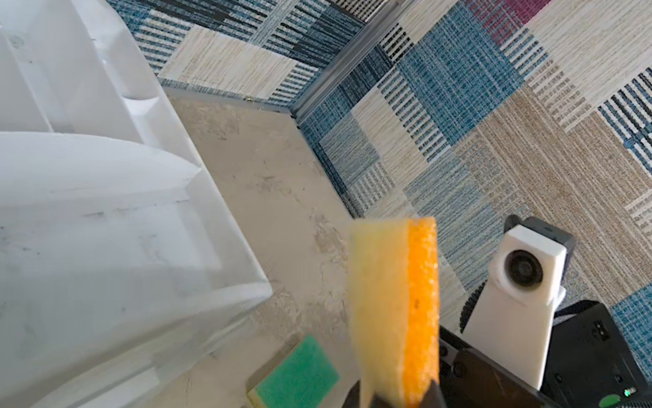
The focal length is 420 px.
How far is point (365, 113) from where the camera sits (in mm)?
932

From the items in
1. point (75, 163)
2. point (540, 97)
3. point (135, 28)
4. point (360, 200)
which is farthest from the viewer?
point (360, 200)

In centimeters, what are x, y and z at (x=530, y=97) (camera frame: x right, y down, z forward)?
(39.0, -19.0, 72.6)

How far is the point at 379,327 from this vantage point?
0.09 meters

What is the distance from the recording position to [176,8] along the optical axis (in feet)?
2.09

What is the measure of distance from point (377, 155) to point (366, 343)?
0.85 m

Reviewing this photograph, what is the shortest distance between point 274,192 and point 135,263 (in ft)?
1.63

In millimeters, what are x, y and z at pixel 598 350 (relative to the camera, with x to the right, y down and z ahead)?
(186, 95, 262)

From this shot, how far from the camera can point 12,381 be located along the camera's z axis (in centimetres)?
15.0

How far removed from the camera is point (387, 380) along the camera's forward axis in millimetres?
87

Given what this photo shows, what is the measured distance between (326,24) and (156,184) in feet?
2.06

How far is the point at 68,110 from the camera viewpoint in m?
0.29

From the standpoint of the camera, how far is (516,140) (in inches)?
29.56

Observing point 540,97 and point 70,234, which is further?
point 540,97

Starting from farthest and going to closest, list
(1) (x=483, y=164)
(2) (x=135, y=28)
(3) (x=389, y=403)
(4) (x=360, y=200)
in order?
(4) (x=360, y=200)
(1) (x=483, y=164)
(2) (x=135, y=28)
(3) (x=389, y=403)

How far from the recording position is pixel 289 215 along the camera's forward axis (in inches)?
29.61

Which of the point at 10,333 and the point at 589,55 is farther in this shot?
the point at 589,55

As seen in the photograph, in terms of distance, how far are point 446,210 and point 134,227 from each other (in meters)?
0.68

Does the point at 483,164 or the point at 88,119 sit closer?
the point at 88,119

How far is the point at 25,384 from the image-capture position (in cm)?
15.3

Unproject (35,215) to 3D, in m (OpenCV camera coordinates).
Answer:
(-0.140, 0.004, 0.246)

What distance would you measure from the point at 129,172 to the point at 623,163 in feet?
2.44

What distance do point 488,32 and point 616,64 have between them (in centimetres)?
24.2
